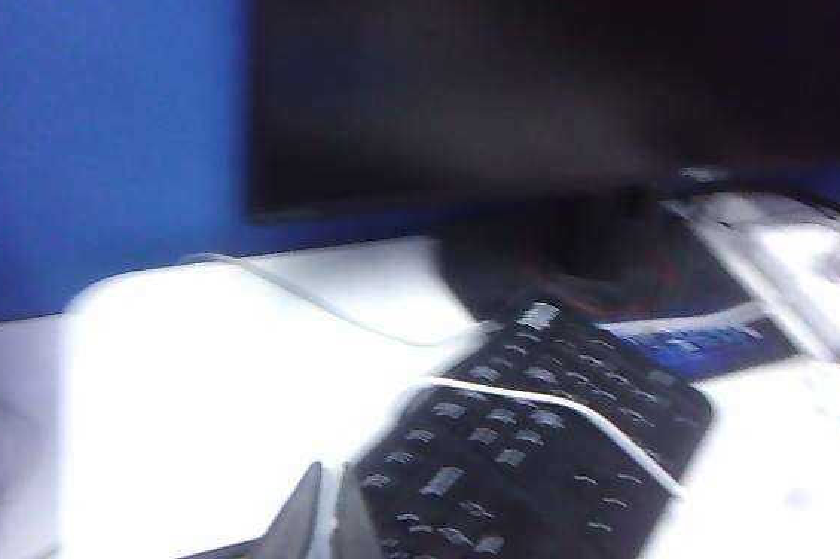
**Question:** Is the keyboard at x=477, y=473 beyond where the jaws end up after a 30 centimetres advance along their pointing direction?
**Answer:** Nope

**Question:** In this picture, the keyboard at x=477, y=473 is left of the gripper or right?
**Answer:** Right

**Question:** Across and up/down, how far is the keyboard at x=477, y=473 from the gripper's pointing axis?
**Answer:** 5.2 centimetres right; 23.0 centimetres down

